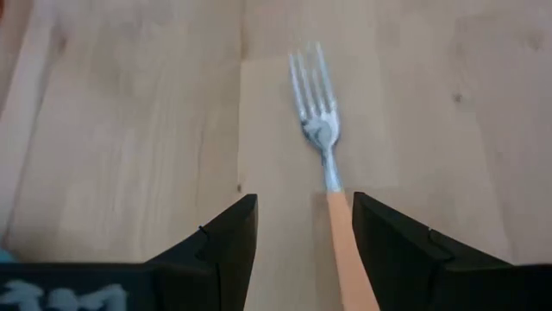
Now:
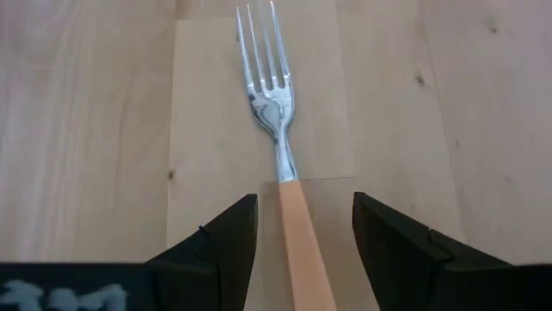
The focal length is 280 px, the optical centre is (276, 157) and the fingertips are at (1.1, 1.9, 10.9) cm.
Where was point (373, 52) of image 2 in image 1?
[410, 77]
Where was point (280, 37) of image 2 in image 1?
[326, 72]
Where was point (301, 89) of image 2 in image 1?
[347, 112]
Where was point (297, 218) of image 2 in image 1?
[342, 224]
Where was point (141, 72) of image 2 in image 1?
[214, 106]
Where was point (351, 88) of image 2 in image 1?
[391, 109]
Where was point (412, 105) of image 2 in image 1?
[449, 122]
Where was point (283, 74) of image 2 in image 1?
[329, 102]
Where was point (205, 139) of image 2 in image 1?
[266, 158]
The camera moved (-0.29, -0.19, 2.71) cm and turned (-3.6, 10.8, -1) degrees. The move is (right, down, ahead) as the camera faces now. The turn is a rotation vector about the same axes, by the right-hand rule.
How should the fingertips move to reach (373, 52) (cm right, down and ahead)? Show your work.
Same point in image 1: (410, 77)
Lens distortion: small
Without the rotation = (410, 77) rotated by (3.6, -10.8, 1) degrees = (353, 66)
Disparity in x = 353 - 373 = -20 px
Pixels from centre = 353 - 276 = 77 px
Depth = (focal length * move right - pixels from centre * move ahead) / disparity = (280 * (-0.29) - 77 * 2.71) / (-20) = (-81.2 - 208.67) / (-20) = -289.87 / (-20) = 14.5 cm
Right of the camera = (x - centre x) * depth / focal length = (373 - 276) * 14.5 / 280 = 5.0 cm
Down from the camera = (y - centre y) * depth / focal length = (52 - 157) * 14.5 / 280 = -5.4 cm
From the fingertips = (right, down, depth) - fingertips = (5.0, -5.4, 14.5) - (1.1, 1.9, 10.9) = (3.9, -7.3, 3.6) cm
Would closing now pinch that exact spot? no
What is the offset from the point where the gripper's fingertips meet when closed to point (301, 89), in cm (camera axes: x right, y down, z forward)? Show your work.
Same point in image 1: (347, 112)
Lens distortion: small
Without the rotation = (347, 112) rotated by (3.6, -10.8, 1) degrees = (294, 96)
Disparity in x = 294 - 301 = -7 px, too small to triangulate
Estimated depth ~ 14.6 cm
Right of the camera = (x - centre x) * depth / focal length = (301 - 276) * 14.6 / 280 = 1.3 cm
Down from the camera = (y - centre y) * depth / focal length = (89 - 157) * 14.6 / 280 = -3.5 cm
From the fingertips = (right, down, depth) - fingertips = (1.3, -3.5, 14.6) - (1.1, 1.9, 10.9) = (0.2, -5.4, 3.7) cm
Would closing now pinch that exact spot? no
